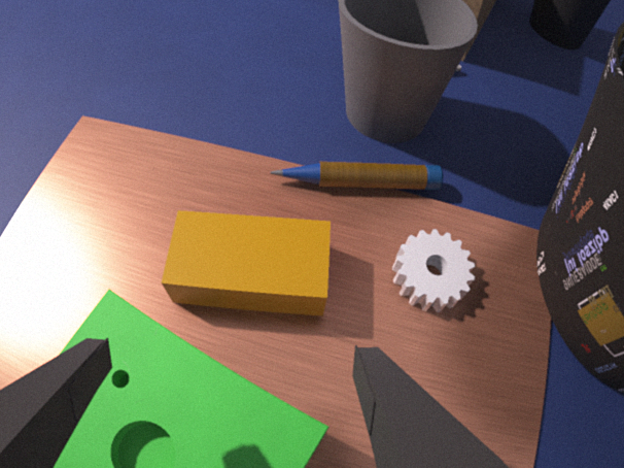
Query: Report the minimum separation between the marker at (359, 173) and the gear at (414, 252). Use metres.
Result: approximately 0.029 m
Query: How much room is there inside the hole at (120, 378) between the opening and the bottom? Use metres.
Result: approximately 0.009 m
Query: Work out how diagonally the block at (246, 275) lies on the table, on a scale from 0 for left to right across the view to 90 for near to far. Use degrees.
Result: approximately 3 degrees
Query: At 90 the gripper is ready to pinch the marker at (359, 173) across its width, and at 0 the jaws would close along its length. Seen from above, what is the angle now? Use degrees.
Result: approximately 1 degree
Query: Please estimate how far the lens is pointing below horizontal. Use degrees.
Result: approximately 60 degrees
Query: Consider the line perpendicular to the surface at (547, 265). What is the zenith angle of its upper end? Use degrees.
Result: approximately 80 degrees
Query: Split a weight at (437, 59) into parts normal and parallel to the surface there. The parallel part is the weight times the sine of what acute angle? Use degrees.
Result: approximately 82 degrees
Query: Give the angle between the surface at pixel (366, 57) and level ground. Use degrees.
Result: approximately 82 degrees
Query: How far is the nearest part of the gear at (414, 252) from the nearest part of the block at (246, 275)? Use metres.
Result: approximately 0.032 m
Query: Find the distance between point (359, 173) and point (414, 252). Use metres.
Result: approximately 0.050 m
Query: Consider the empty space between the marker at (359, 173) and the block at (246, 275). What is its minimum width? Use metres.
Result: approximately 0.032 m
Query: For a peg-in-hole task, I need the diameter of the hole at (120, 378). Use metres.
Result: approximately 0.008 m
